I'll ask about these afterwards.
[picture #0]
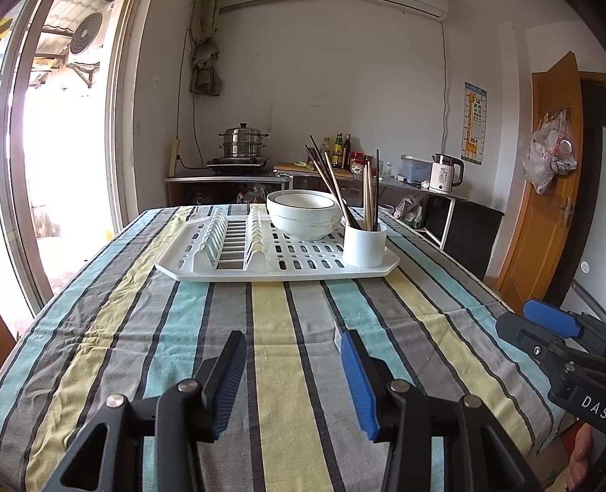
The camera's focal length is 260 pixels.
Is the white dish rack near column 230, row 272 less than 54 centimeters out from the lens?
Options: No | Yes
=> Yes
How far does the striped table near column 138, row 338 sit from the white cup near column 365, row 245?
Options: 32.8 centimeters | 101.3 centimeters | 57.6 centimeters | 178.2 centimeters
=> 32.8 centimeters
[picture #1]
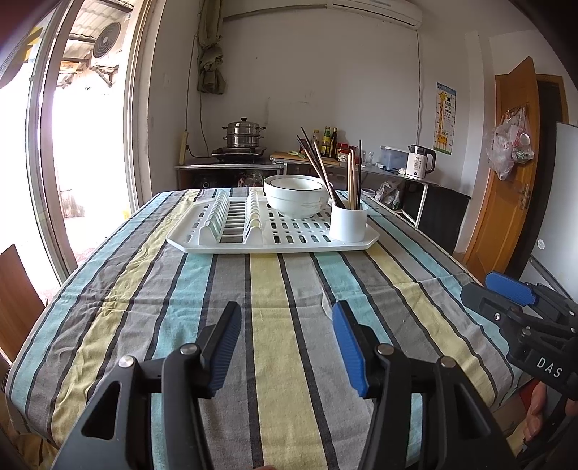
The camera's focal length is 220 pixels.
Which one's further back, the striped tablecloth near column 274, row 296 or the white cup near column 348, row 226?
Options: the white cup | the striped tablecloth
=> the white cup
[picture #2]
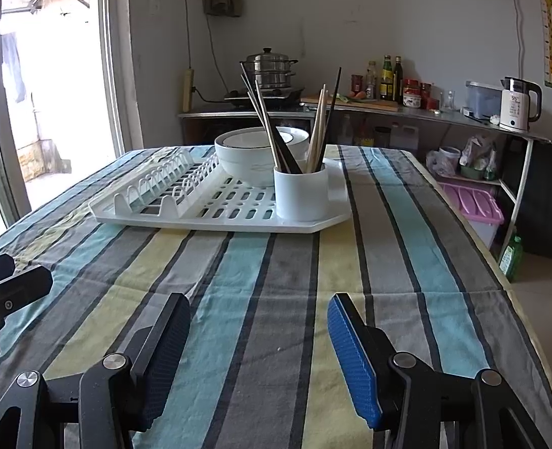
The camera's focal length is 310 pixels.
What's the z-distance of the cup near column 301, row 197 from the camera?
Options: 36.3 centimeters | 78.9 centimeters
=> 36.3 centimeters
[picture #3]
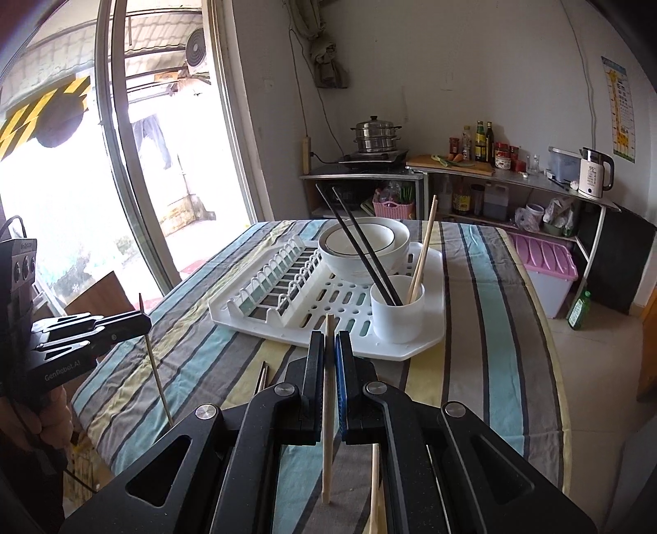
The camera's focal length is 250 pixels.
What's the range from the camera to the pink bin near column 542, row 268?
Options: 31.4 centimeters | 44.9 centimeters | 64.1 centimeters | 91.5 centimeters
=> 91.5 centimeters
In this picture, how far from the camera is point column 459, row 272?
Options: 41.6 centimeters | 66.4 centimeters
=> 41.6 centimeters
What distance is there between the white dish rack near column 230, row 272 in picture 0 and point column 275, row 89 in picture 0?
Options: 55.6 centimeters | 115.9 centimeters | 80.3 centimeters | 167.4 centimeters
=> 167.4 centimeters
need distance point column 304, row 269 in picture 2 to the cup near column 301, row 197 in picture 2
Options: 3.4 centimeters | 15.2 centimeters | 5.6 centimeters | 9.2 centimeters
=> 9.2 centimeters
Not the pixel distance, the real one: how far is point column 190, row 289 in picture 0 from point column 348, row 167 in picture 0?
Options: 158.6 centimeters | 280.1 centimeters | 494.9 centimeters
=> 158.6 centimeters
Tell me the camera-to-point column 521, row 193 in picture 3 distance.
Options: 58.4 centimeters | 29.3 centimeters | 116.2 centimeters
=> 116.2 centimeters
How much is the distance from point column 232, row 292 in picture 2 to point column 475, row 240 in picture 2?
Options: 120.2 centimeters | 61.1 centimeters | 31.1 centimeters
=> 31.1 centimeters
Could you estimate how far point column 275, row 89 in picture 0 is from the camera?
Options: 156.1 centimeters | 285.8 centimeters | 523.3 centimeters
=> 156.1 centimeters
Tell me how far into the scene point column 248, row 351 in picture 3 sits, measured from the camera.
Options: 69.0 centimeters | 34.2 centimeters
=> 34.2 centimeters
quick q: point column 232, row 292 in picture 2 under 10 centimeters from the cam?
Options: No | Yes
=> No
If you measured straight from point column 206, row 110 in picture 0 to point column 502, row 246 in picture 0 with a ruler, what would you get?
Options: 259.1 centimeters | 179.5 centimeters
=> 259.1 centimeters
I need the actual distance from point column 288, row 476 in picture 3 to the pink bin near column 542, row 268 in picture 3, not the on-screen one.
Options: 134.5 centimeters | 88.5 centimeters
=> 134.5 centimeters
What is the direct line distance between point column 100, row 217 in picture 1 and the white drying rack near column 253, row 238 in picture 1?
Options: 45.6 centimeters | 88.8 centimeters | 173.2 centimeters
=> 173.2 centimeters
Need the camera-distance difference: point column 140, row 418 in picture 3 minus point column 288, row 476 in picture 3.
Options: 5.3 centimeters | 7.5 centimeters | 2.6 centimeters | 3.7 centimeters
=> 5.3 centimeters
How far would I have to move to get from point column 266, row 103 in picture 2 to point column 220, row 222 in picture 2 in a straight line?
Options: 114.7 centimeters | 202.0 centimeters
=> 114.7 centimeters
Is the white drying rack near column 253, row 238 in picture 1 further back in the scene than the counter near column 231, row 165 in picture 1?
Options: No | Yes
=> No
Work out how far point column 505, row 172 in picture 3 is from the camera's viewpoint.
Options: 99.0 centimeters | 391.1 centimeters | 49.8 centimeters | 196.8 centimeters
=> 99.0 centimeters
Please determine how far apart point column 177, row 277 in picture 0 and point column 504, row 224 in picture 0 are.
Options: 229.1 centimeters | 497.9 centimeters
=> 229.1 centimeters
